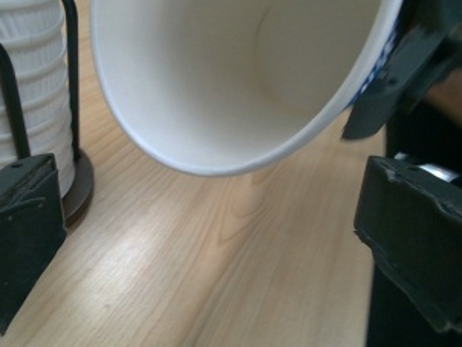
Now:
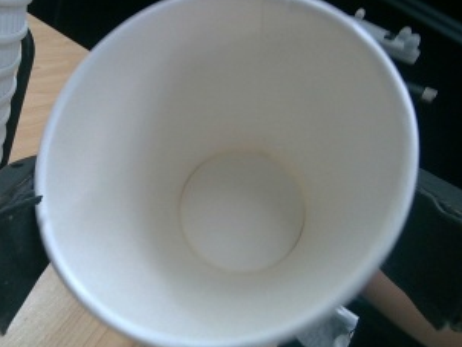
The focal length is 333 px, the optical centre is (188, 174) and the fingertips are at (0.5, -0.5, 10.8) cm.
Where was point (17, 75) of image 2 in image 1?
[66, 35]
